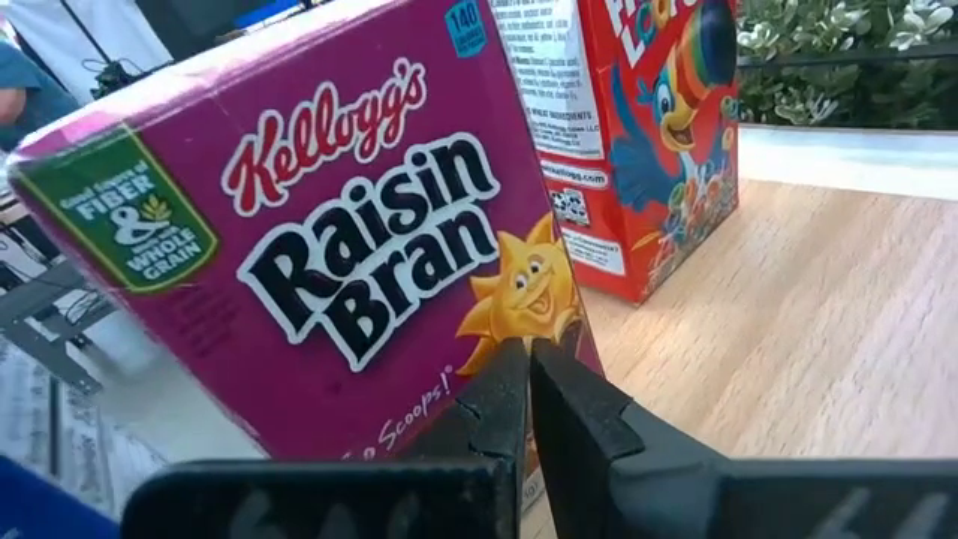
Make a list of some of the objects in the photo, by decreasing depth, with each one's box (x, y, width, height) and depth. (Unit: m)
green leafy plant: [738, 0, 220, 129], 0.200 m
red cereal box: [492, 0, 246, 302], 0.136 m

